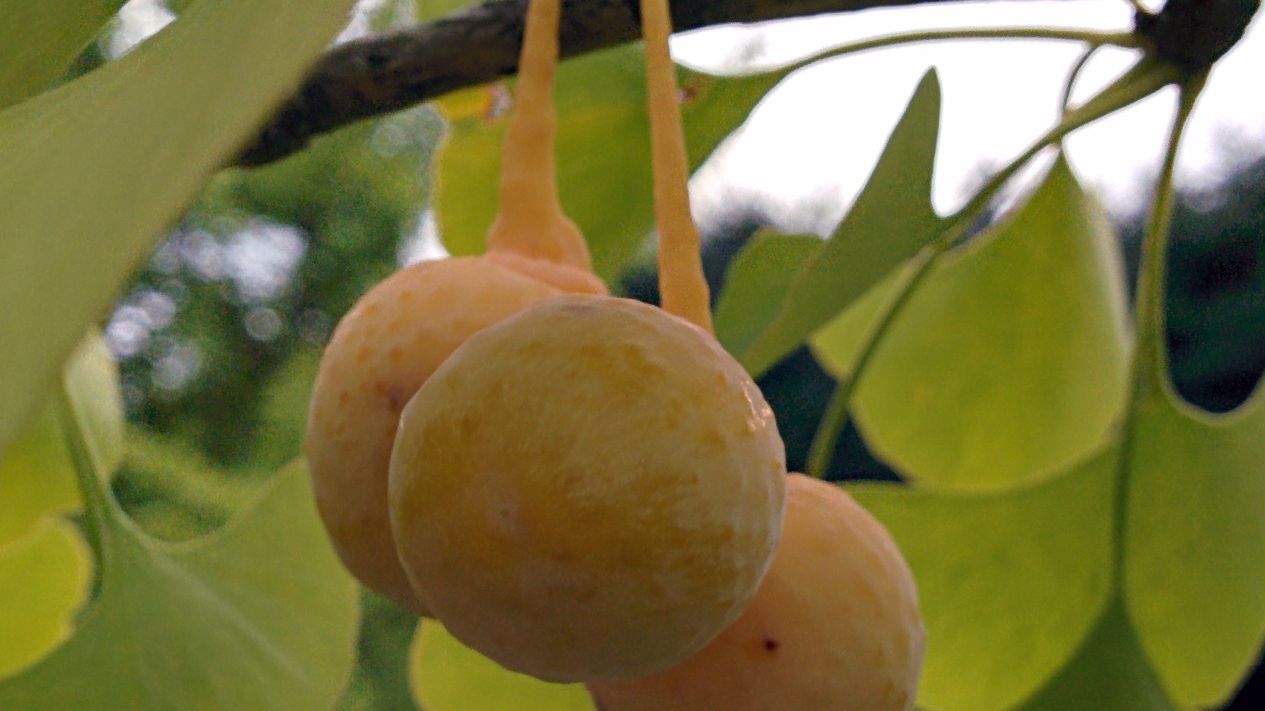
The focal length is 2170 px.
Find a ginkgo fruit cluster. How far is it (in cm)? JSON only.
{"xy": [617, 482], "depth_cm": 13.6}
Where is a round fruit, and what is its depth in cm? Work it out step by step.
Position in the image: (588, 490)
Edge pixels: (396, 533), (780, 445)
Span in the image = sqrt((780 - 396)^2 + (533 - 445)^2) = 394 px
Real span ≈ 2.5 cm
Depth = focal length * real span / span in the image = 2170 * 2.5 / 394 = 13.8 cm
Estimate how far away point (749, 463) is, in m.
0.14
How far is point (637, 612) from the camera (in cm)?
13.8
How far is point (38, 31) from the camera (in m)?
0.14
